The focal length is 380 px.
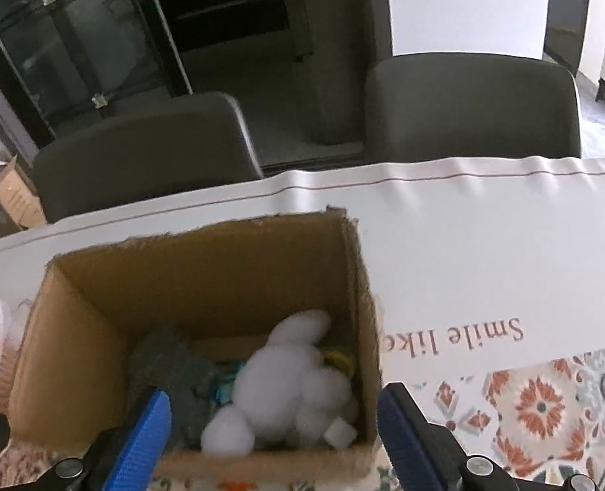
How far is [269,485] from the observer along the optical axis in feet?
0.882

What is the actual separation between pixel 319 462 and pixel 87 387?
0.225 m

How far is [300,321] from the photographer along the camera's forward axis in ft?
0.992

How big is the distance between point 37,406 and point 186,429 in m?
0.114

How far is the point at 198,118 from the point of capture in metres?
0.479

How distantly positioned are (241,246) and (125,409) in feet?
0.697

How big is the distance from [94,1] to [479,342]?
1.465m

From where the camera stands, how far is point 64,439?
22.2 cm

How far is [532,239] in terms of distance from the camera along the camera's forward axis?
0.393 metres

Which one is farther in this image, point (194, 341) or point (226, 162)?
point (226, 162)

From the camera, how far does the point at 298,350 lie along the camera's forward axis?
0.275 metres

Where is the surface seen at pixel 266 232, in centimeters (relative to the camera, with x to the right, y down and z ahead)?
(-2.3, -0.8, 25.1)

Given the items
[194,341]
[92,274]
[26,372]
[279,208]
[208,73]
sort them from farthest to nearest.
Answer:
1. [208,73]
2. [279,208]
3. [194,341]
4. [92,274]
5. [26,372]

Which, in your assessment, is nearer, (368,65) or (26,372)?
(26,372)

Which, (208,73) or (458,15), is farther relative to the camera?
(208,73)

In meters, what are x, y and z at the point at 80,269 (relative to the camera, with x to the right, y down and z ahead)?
(-0.176, 0.016, 0.268)

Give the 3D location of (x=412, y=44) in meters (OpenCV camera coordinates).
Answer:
(0.376, -0.682, 1.128)

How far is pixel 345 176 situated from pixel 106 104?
4.191ft

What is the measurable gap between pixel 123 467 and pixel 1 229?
1.879 meters

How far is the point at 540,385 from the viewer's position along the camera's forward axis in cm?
28.8

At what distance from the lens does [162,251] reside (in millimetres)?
259

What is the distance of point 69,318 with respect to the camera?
0.267 m

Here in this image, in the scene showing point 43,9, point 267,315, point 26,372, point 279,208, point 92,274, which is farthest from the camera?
point 43,9
